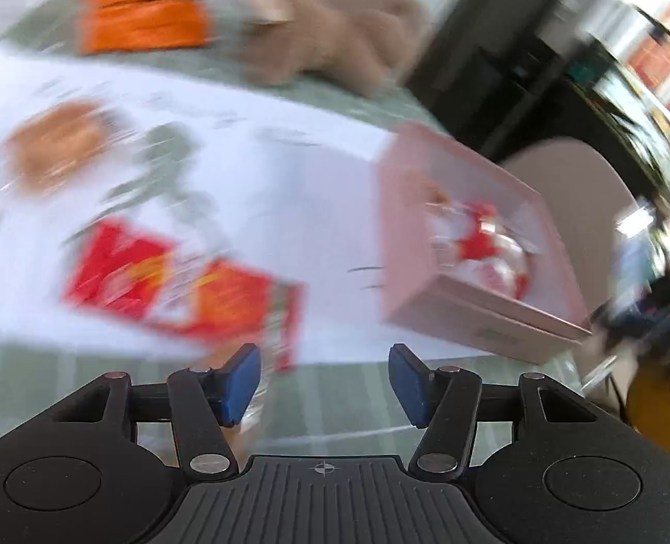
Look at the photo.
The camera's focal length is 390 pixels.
Q1. The point at (x=460, y=26) and the point at (x=462, y=199): which of them is farther from the lens?
A1. The point at (x=460, y=26)

Q2. what depth is the point at (x=189, y=113) at
Give it in centimetres.
A2. ~31.3 centimeters

Q3. Is the point at (x=296, y=428) nearer the camera than the point at (x=469, y=107) is?
A3. Yes

Q4. Work out how far the point at (x=605, y=238) is from the point at (x=462, y=199). Give it in centimetres.
A4. ~48.4 centimeters

Q5. How far is the point at (x=460, y=26) located from the point at (x=304, y=342)? Give it in centimetres.
A5. ~315.5 centimeters

Q6. The point at (x=189, y=113) from the point at (x=469, y=107), distance? Give it in centimetres.
A6. ~210.1 centimeters

